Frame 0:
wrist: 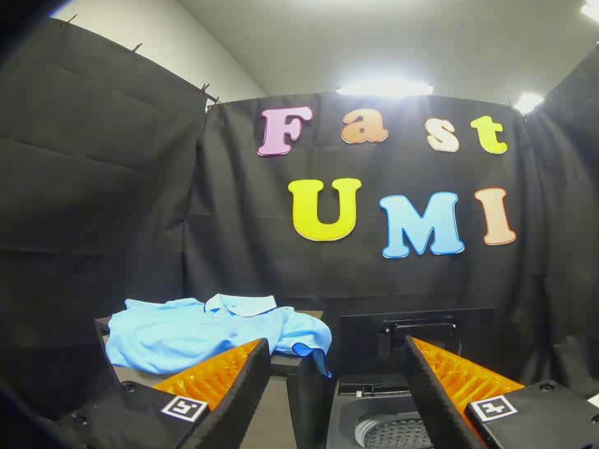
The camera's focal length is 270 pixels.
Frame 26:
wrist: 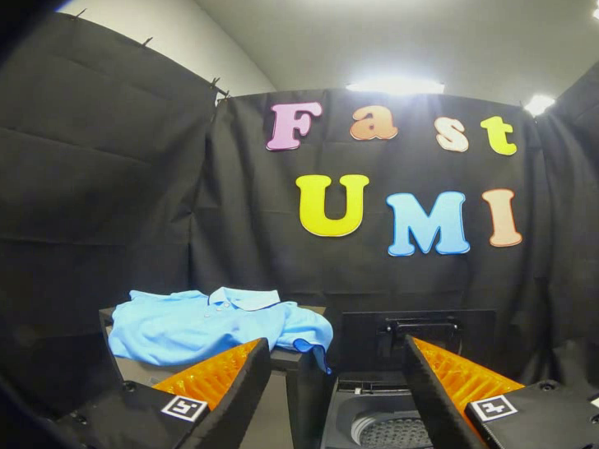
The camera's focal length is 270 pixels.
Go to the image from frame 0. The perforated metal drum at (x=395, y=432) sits 337 mm from the camera.
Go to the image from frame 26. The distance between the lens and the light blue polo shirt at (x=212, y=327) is 353 mm.
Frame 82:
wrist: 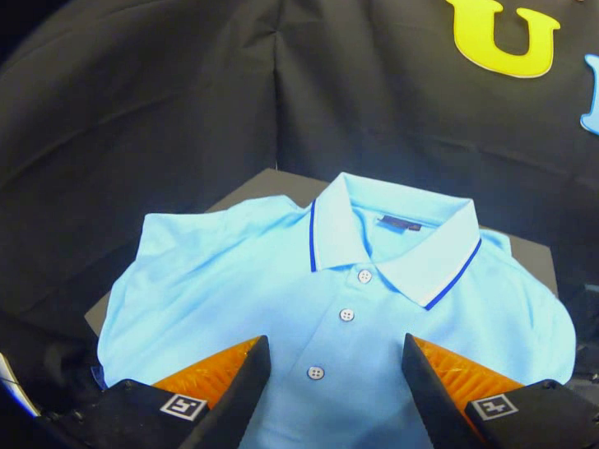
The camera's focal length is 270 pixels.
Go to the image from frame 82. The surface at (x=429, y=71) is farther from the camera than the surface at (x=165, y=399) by 461 mm.
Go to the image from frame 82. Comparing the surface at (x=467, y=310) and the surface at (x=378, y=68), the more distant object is the surface at (x=378, y=68).
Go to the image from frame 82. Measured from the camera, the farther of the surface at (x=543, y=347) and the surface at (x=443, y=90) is the surface at (x=443, y=90).
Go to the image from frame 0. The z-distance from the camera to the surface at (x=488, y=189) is 1004 mm.
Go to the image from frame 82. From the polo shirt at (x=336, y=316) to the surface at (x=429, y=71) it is 704 mm.
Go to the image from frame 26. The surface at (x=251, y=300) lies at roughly 517 mm from the camera.
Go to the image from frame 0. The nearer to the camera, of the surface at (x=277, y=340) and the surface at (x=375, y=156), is the surface at (x=277, y=340).
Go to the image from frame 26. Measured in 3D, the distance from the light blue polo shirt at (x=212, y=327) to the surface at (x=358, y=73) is 3288 mm.
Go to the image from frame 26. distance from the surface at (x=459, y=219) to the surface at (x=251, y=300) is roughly 929 mm
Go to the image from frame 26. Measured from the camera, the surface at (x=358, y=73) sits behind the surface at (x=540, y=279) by 1843 mm.
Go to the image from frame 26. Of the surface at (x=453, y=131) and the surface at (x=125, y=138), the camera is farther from the surface at (x=453, y=131).
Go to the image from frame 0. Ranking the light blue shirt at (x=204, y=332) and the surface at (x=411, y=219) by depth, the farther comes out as the surface at (x=411, y=219).
